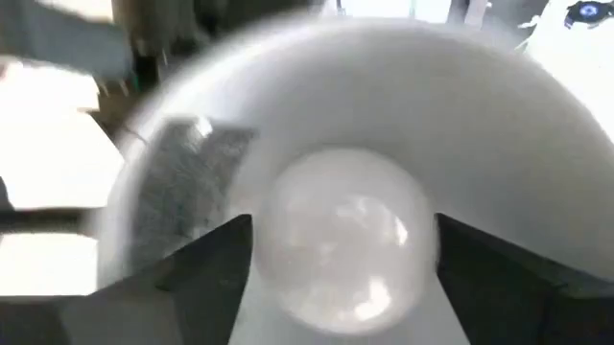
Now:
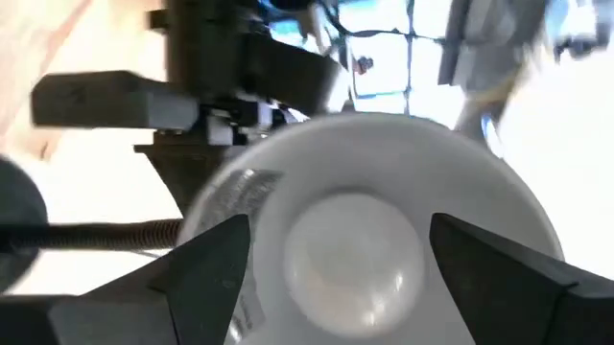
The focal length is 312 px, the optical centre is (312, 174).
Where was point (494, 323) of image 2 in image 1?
on the gripper
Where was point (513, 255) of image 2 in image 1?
on the gripper
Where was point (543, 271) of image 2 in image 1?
on the gripper
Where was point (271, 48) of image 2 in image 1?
out of view
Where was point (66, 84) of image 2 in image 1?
moved
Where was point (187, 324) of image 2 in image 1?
on the gripper
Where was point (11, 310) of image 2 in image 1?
on the gripper
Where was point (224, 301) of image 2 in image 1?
on the gripper
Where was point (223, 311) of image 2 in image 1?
on the gripper
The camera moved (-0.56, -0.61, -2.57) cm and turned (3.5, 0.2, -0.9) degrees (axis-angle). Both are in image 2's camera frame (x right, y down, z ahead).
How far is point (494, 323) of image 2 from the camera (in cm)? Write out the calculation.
In image 1: it moves with the camera, so can't triangulate
Estimated depth ~ 7.5 cm
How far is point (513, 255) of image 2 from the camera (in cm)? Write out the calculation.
In image 1: it moves with the camera, so can't triangulate
Estimated depth ~ 7.1 cm
